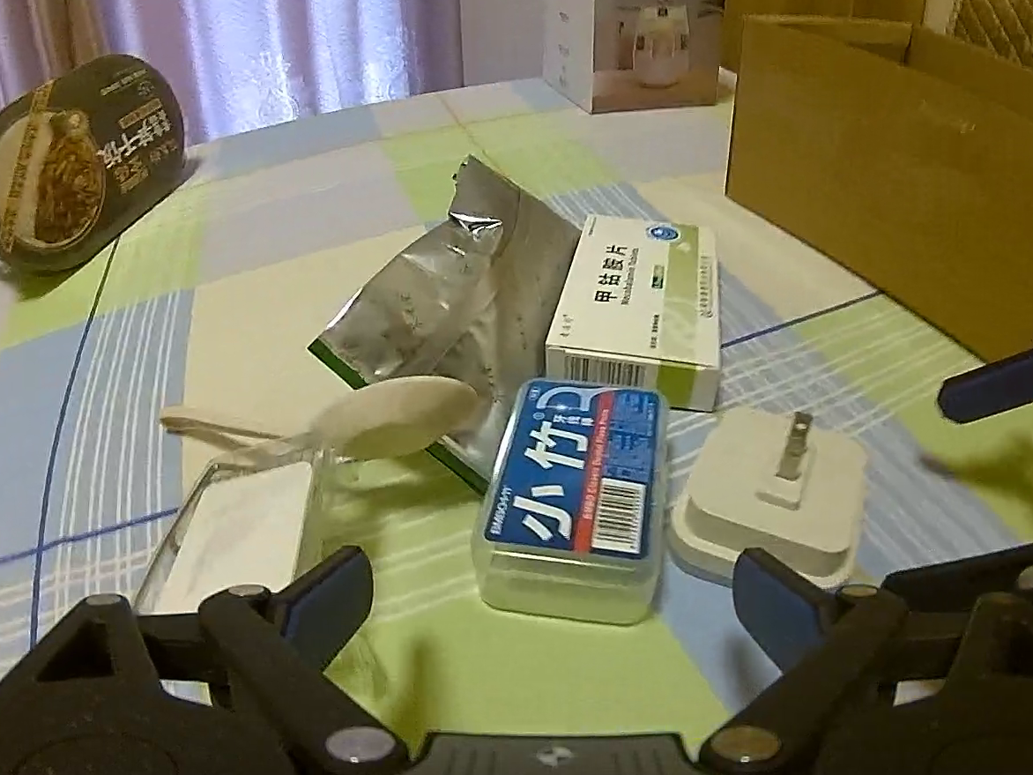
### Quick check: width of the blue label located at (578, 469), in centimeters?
roughly 4.8 centimeters

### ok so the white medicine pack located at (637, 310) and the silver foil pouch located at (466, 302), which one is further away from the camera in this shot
The white medicine pack, by depth.

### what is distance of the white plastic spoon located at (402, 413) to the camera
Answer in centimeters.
The camera is 19.8 centimeters from the white plastic spoon located at (402, 413).

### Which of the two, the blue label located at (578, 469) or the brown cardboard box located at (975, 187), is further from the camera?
It's the brown cardboard box.

